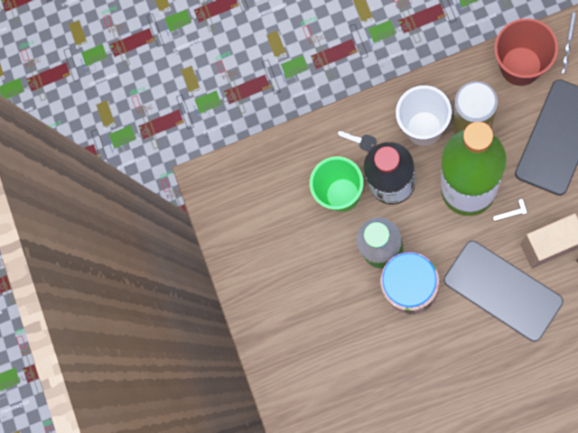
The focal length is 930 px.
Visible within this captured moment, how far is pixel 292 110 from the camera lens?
2163 mm

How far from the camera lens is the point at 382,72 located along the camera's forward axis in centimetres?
214.4

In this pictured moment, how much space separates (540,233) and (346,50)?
110.6cm

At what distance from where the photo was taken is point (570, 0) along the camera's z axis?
2.103m

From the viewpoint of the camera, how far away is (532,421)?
1215 millimetres

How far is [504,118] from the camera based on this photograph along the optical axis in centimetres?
128.6

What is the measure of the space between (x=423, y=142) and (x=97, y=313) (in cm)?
51.0

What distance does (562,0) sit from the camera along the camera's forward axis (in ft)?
6.909

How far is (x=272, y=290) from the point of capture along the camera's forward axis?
129.8 centimetres

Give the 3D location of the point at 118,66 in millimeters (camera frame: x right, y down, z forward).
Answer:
(-409, -362, 2248)

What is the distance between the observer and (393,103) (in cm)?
131.4

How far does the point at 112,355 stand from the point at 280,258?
0.376m

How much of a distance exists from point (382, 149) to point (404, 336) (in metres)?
0.271

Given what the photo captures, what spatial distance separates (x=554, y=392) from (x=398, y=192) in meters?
0.337

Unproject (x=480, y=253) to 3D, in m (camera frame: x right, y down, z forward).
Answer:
(0.261, 0.051, 1.253)

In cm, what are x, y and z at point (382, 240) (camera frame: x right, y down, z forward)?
(11.6, 3.0, 114.4)

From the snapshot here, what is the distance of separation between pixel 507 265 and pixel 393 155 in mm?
236

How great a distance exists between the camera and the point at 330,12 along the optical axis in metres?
2.187
